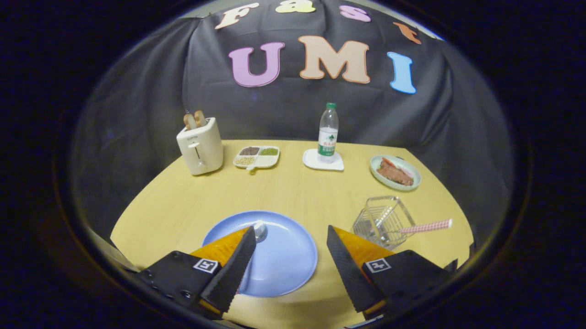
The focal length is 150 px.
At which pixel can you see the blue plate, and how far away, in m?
[284, 260], 0.219 m

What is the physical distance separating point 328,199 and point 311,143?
1.239ft

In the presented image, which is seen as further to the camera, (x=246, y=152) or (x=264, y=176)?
(x=246, y=152)

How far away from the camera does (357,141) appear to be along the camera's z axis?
0.749 meters

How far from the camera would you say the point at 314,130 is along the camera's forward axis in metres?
0.727

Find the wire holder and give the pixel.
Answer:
(382, 221)

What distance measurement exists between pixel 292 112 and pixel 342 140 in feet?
1.009

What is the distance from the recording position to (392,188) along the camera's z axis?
397 millimetres

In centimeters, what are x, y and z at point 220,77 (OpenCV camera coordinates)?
(-39.2, -55.1, 55.6)

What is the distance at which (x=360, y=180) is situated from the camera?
43.8cm

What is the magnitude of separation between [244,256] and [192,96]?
94.9 cm

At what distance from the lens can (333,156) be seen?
21.78 inches

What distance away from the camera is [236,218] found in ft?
0.921

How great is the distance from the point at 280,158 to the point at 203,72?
0.724m

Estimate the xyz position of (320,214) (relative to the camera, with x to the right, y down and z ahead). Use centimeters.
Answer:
(5.5, 11.6, 32.8)

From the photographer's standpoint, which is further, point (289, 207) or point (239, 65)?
point (239, 65)

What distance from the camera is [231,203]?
1.147 feet

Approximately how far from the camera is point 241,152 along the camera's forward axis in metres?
0.555

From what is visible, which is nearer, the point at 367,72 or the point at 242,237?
the point at 242,237
